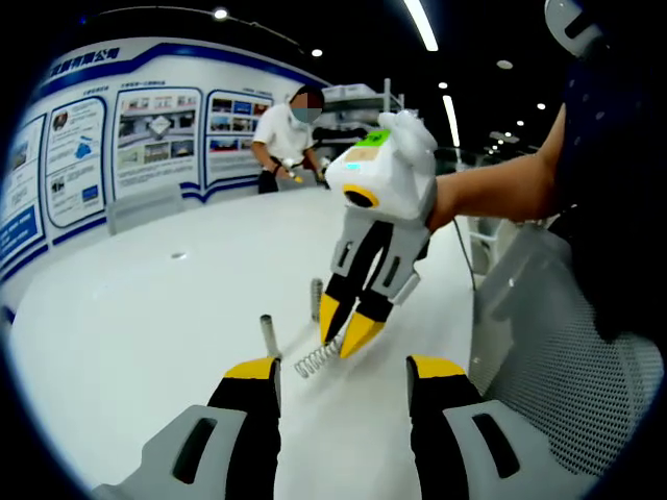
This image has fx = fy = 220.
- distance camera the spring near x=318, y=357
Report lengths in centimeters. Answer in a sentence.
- From where the picture was taken, the spring near x=318, y=357 is about 18.0 cm away.
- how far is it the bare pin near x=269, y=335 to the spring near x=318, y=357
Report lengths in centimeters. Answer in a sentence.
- The distance from the bare pin near x=269, y=335 to the spring near x=318, y=357 is 5.1 cm.
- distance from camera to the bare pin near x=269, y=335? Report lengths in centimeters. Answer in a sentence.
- Looking through the camera, the bare pin near x=269, y=335 is about 19.1 cm away.
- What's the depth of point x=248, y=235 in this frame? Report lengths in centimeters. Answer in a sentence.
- In this image, the depth of point x=248, y=235 is roughly 56.8 cm.
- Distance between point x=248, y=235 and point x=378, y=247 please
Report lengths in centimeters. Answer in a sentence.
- Going straight from point x=248, y=235 to point x=378, y=247 covers 46.6 cm.
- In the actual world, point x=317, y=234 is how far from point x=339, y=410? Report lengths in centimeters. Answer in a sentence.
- The straight-line distance between point x=317, y=234 and point x=339, y=410 is 47.8 cm.
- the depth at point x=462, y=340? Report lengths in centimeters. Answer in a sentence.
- The z-distance from the camera to point x=462, y=340 is 23.9 cm.
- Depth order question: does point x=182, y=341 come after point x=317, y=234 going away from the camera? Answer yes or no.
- No.
